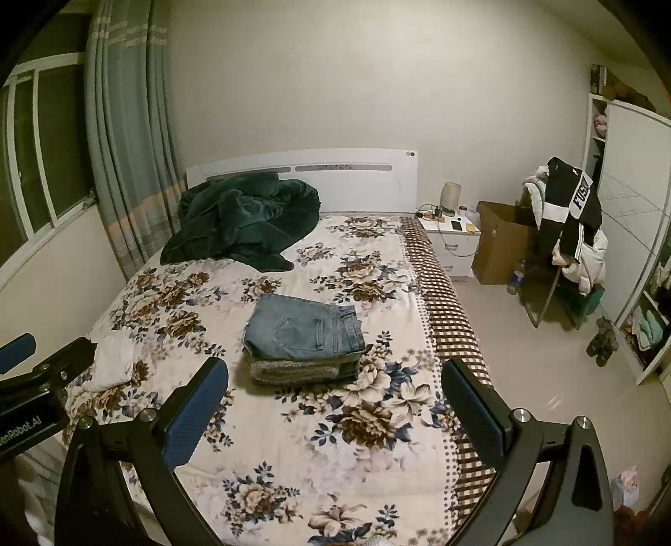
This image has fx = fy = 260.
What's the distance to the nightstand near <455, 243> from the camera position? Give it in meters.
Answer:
1.75
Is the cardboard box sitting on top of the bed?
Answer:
No, the cardboard box is on the floor.
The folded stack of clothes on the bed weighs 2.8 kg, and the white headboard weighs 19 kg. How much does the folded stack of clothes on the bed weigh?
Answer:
The folded stack of clothes weighs 2.8 kg.
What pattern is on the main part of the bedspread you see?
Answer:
Large flowers with leaves
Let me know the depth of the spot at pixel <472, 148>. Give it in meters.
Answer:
1.62
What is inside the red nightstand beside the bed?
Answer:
The nightstand is white, not red, and its inside isn't visible.
